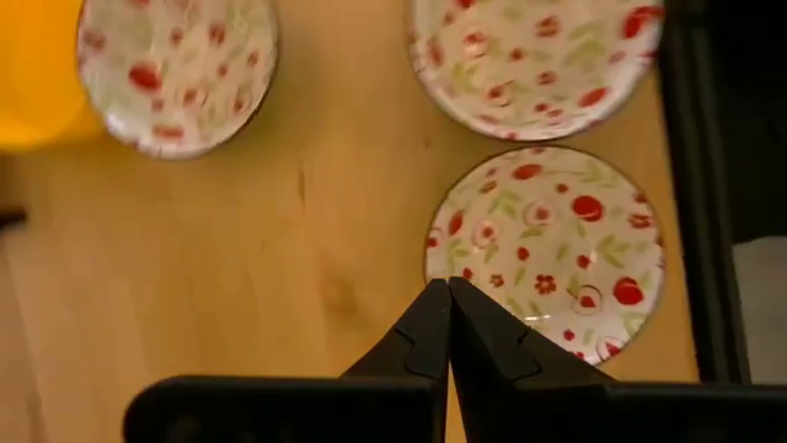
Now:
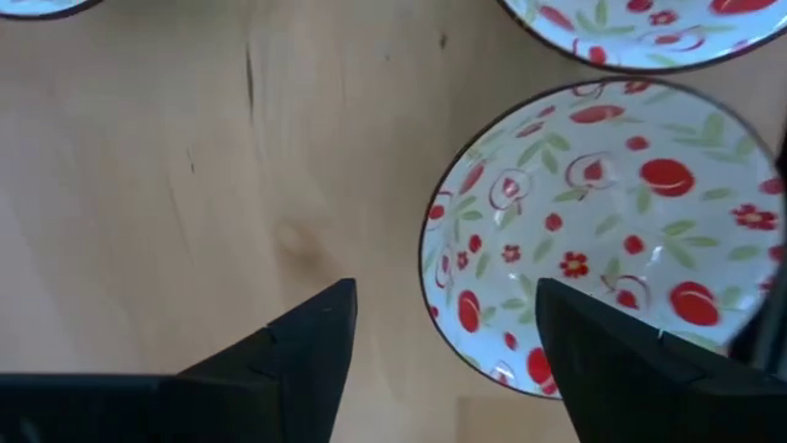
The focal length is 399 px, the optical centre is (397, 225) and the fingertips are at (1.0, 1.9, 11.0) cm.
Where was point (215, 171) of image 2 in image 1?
[278, 251]
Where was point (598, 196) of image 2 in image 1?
[549, 230]
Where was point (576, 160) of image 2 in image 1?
[527, 207]
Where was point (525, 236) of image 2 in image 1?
[505, 267]
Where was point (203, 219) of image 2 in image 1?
[269, 288]
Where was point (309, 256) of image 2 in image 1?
[348, 308]
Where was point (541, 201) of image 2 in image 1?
[511, 239]
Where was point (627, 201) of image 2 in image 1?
[570, 230]
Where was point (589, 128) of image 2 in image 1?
[528, 183]
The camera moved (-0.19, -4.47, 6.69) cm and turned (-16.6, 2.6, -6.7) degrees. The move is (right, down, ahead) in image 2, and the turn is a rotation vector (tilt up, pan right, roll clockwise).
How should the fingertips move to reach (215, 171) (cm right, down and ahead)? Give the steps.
Same point in image 1: (278, 251)
Lens distortion: small
Without the rotation = (278, 251) rotated by (16.6, -2.6, 6.7) degrees = (259, 118)
Shift in y = 118 - 171 = -53 px
Pixels from centre = 118 - 225 = -107 px
Depth = (focal length · move down - pixels from centre · move ahead) / shift = (399 · (-4.47) - (-107) · 6.69) / (-53) = (-1783.53 - (-715.83)) / (-53) = -1067.7 / (-53) = 20.1 cm
Right of the camera = (x - centre x) · depth / focal length = (215 - 397) · 20.1 / 399 = -9.2 cm
Down from the camera = (y - centre y) · depth / focal length = (171 - 225) · 20.1 / 399 = -2.7 cm
Offset = (right, down, depth) - fingertips = (-9.2, -2.7, 20.1) - (1.0, 1.9, 11.0) = (-10.2, -4.6, 9.1) cm
Would closing now pinch that exact spot? no
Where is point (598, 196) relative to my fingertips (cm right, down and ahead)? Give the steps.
Same point in image 1: (549, 230)
Lens distortion: small
Without the rotation = (549, 230) rotated by (16.6, -2.6, 6.7) degrees = (538, 130)
Shift in y = 130 - 196 = -66 px
Pixels from centre = 130 - 225 = -95 px
Depth = (focal length · move down - pixels from centre · move ahead) / shift = (399 · (-4.47) - (-95) · 6.69) / (-66) = (-1783.53 - (-635.55)) / (-66) = -1147.98 / (-66) = 17.4 cm
Right of the camera = (x - centre x) · depth / focal length = (598 - 397) · 17.4 / 399 = 8.8 cm
Down from the camera = (y - centre y) · depth / focal length = (196 - 225) · 17.4 / 399 = -1.3 cm
Offset = (right, down, depth) - fingertips = (8.8, -1.3, 17.4) - (1.0, 1.9, 11.0) = (7.8, -3.2, 6.4) cm
Would closing now pinch that exact spot? no
